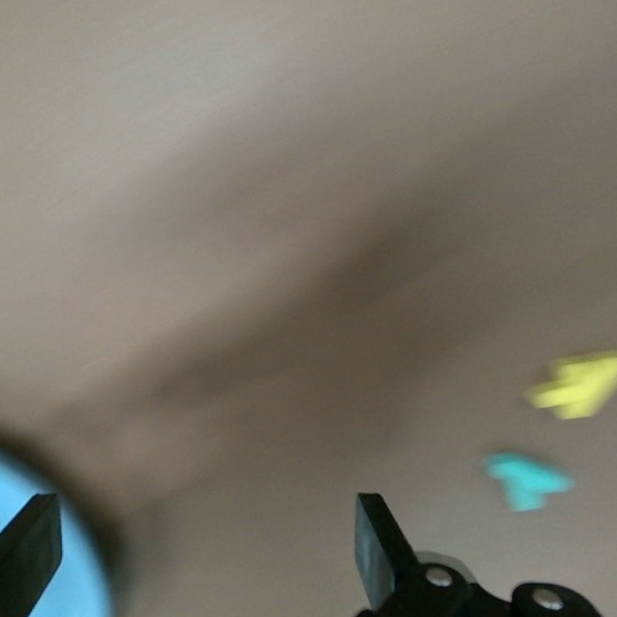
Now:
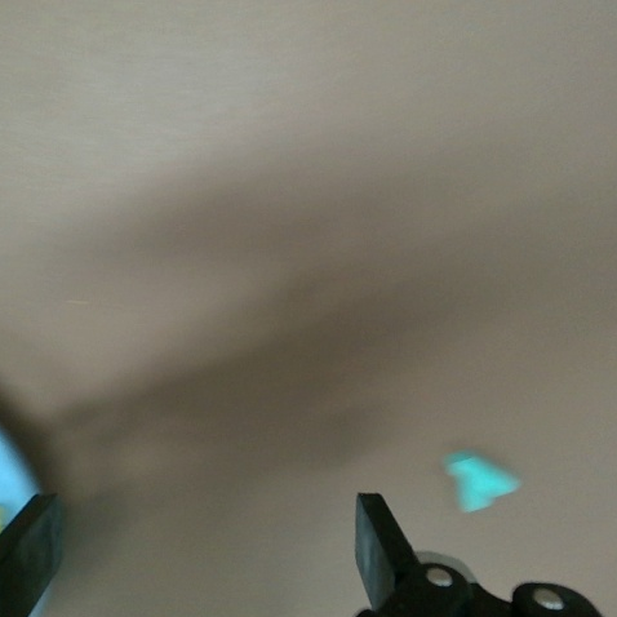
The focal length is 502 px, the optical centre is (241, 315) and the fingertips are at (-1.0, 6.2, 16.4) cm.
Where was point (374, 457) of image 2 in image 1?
[413, 456]
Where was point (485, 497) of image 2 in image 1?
[538, 496]
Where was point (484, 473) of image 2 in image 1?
[532, 473]
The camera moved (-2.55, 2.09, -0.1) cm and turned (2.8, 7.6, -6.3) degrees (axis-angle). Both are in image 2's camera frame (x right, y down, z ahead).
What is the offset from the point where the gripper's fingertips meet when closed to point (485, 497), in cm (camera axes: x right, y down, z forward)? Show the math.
Match in image 1: (538, 496)
Lens distortion: small
With the camera's turn undone = (538, 496) rotated by (-2.8, -7.6, 6.3) degrees = (438, 539)
Disparity in x = 438 - 485 = -47 px
Pixels from centre = 438 - 241 = 197 px
Depth = (focal length * move right - pixels from centre * move ahead) / disparity = (502 * (-2.55) - 197 * (-0.1)) / (-47) = (-1280.1 - (-19.7)) / (-47) = -1260.4 / (-47) = 26.8 cm
Right of the camera ≈ 13.2 cm
Down from the camera ≈ 9.8 cm
Offset = (right, down, depth) - fingertips = (13.2, 9.8, 26.8) - (-1.0, 6.2, 16.4) = (14.2, 3.6, 10.4) cm
Between the fingers? no
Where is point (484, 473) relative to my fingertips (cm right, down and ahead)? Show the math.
Match in image 1: (532, 473)
Lens distortion: small
With the camera's turn undone = (532, 473) rotated by (-2.8, -7.6, 6.3) degrees = (434, 516)
Disparity in x = 434 - 484 = -50 px
Pixels from centre = 434 - 241 = 193 px
Depth = (focal length * move right - pixels from centre * move ahead) / disparity = (502 * (-2.55) - 193 * (-0.1)) / (-50) = (-1280.1 - (-19.3)) / (-50) = -1260.8 / (-50) = 25.2 cm
Right of the camera = (x - centre x) * depth / focal length = (484 - 241) * 25.2 / 502 = 12.2 cm
Down from the camera = (y - centre y) * depth / focal length = (473 - 315) * 25.2 / 502 = 7.9 cm
Offset = (right, down, depth) - fingertips = (12.2, 7.9, 25.2) - (-1.0, 6.2, 16.4) = (13.2, 1.7, 8.8) cm
Between the fingers? no
